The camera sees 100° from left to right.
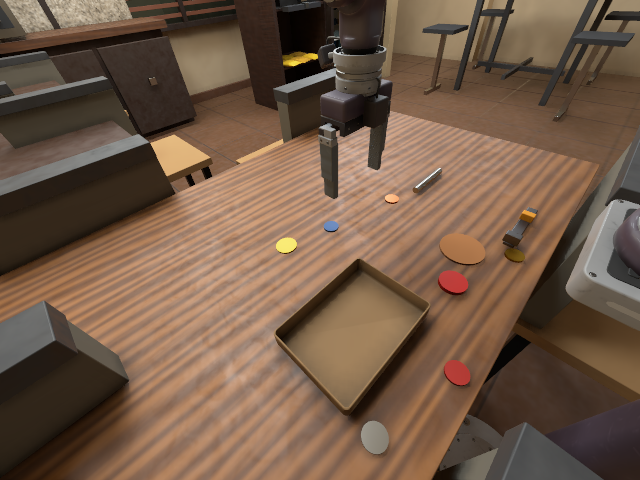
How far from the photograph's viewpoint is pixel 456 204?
0.690 metres

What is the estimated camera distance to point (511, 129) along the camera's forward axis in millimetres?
2590

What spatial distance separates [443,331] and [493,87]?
13.706 feet

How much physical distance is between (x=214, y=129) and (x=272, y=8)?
1281mm

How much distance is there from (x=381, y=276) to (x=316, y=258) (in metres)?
0.148

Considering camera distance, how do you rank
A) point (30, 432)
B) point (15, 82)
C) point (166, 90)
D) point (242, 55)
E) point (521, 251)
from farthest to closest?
point (242, 55) > point (166, 90) > point (15, 82) > point (521, 251) > point (30, 432)

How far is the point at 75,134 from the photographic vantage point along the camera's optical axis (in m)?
1.174

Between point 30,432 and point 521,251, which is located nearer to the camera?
point 30,432

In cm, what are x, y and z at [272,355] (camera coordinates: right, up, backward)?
(-7.8, -19.0, -44.4)

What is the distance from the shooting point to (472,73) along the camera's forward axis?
3.922 metres

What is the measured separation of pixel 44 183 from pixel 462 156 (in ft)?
3.581

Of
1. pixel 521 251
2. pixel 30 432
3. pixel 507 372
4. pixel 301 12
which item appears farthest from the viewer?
pixel 301 12

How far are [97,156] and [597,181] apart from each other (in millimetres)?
2843

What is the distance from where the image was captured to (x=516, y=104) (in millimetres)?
3016

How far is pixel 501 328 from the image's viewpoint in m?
0.454

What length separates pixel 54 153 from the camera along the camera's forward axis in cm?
104.8

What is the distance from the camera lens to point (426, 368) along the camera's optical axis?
41.6 centimetres

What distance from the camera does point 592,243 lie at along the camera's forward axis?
0.872 feet

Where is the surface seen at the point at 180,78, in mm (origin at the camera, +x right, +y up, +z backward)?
(-1459, 1689, -2821)

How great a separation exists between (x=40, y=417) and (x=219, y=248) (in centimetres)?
37.1

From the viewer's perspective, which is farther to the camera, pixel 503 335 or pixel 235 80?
pixel 235 80

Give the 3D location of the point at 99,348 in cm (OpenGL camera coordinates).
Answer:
(-33.3, -16.4, -40.7)

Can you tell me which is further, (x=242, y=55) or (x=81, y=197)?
(x=242, y=55)
